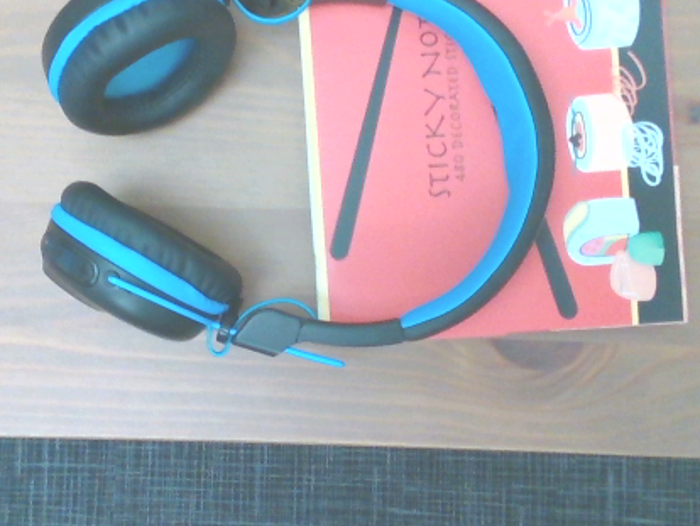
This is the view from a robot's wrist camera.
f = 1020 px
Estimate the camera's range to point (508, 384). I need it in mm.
Looks like 380 millimeters.
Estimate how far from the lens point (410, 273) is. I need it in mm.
374 millimeters from the camera.
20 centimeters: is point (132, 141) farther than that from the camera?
Yes.
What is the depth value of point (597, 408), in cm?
That's 38.2 centimeters.
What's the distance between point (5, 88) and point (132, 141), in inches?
2.0 inches or so.
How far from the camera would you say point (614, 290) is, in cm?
38.0 centimeters or so.
